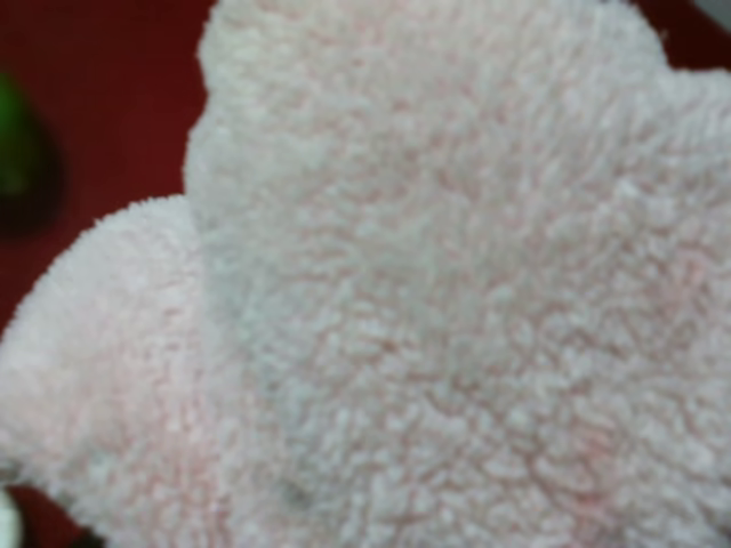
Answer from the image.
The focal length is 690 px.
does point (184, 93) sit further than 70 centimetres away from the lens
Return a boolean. false
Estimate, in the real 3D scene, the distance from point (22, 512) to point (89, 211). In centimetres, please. Estimated: 14.7 centimetres.
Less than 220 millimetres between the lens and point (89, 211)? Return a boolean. false
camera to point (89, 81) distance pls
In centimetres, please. Point (89, 81) sits about 37.0 centimetres away.
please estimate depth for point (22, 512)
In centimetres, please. Somewhere near 31.6 centimetres.
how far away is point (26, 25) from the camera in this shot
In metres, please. About 0.381 metres.
